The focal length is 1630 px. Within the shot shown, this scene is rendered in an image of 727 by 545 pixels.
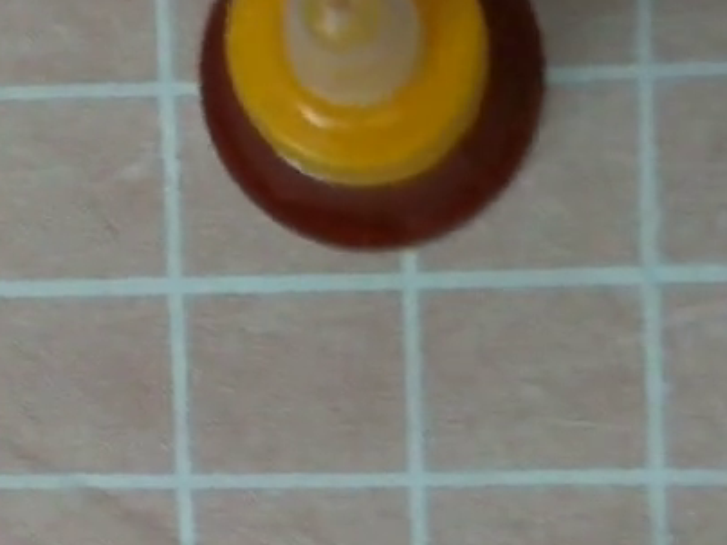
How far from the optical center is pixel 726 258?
0.329 metres

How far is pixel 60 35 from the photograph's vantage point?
333 millimetres

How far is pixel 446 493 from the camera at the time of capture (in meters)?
0.332

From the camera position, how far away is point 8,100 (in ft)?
1.094

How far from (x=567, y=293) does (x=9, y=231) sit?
11.5 centimetres

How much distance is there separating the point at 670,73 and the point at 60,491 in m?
0.151

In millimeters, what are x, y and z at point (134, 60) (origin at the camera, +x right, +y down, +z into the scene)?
(-47, -44, 333)

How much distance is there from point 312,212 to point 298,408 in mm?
103

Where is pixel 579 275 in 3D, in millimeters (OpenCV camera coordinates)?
(43, 1, 330)

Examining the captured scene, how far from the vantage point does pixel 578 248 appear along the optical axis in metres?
0.330

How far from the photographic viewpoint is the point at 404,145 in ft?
0.638

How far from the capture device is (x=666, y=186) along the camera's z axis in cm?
32.9

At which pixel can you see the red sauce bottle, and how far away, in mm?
(372, 78), 188 mm

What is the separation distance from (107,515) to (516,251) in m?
0.100

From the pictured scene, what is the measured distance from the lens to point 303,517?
33.4 centimetres
